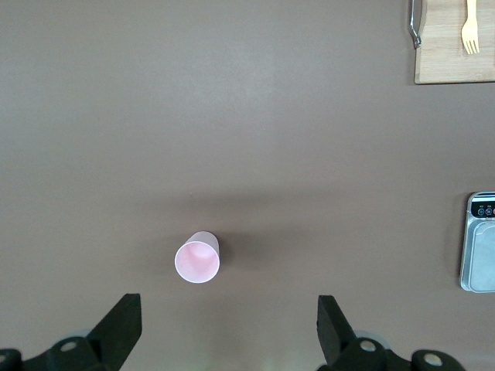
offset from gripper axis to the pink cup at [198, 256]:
left by 9.0 centimetres, down by 10.5 centimetres
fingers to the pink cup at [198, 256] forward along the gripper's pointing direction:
40.6 centimetres
